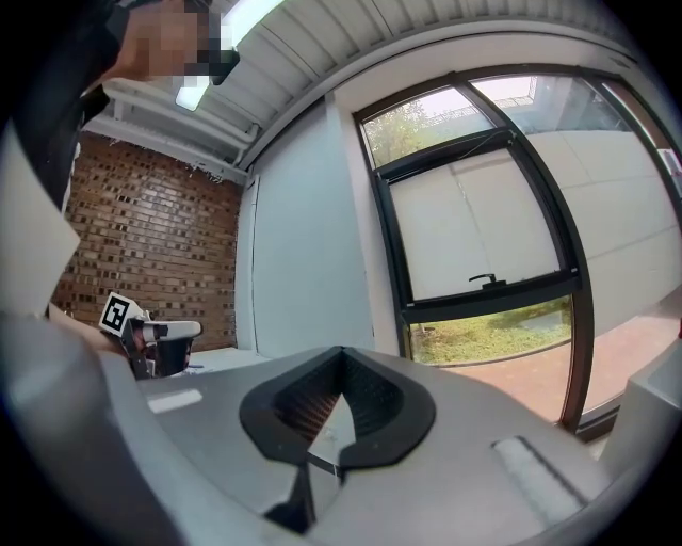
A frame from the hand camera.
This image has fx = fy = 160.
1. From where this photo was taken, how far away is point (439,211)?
Approx. 77.6cm
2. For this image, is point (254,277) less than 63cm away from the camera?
No
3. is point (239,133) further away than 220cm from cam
No
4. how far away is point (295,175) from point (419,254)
Approx. 97.2cm
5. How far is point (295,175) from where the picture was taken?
Approx. 102.6cm
